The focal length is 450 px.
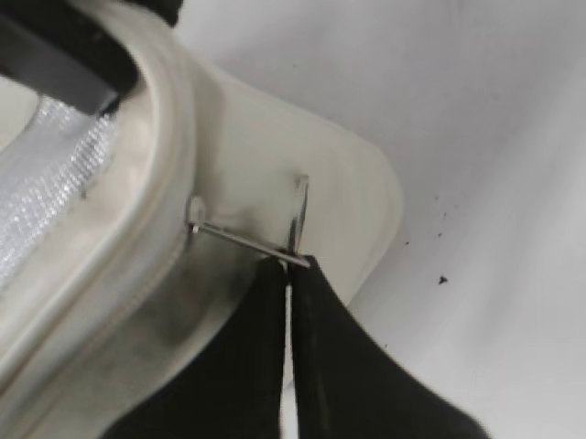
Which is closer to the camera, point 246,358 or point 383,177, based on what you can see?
point 246,358

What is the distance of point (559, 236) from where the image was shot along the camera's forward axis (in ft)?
0.517

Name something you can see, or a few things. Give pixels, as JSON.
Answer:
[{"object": "track", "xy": [137, 266]}]

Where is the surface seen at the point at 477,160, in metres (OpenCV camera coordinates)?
(0.070, -0.016, 0.173)

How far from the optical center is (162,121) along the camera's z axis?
0.081 metres

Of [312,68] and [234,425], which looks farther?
[312,68]

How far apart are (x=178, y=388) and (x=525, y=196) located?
0.143 meters

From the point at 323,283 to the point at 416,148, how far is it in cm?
10.0

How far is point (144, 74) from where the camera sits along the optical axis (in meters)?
0.081

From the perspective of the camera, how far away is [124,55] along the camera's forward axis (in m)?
0.080

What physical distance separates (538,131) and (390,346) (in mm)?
98

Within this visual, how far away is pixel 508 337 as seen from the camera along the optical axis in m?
0.160

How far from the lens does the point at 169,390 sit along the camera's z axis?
0.217 ft

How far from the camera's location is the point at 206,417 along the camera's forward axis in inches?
2.31

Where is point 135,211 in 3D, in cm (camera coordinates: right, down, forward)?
(-2.9, 0.2, 8.1)

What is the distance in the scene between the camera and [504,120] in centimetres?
17.1

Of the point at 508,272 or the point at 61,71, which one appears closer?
the point at 61,71

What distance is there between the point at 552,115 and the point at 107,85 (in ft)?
0.502
